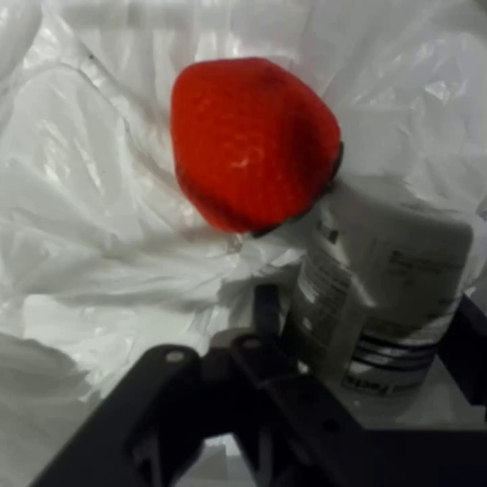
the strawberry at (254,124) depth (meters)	0.12
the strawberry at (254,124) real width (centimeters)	4
